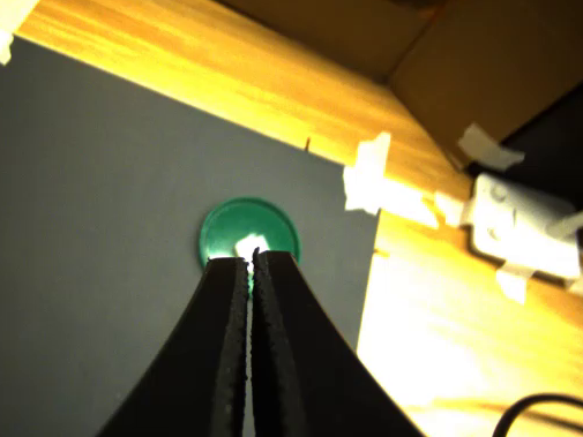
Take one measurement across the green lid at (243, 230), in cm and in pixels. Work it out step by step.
Actual size ≈ 6.6 cm
Endpoints: (200, 233), (294, 227)
Size in the image = √((294 − 200)² + (233 − 227)²) = 94 px
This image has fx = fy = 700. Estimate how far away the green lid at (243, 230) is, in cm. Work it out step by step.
Distance = focal length × actual size ÷ size in the image = 700 × 6.6 ÷ 94 = 49.1 cm
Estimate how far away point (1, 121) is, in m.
0.453
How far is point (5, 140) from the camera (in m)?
0.448
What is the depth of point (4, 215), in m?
0.428
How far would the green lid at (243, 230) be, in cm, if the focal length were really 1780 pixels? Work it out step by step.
Distance = focal length × actual size ÷ size in the image = 1780 × 6.6 ÷ 94 = 125.0 cm
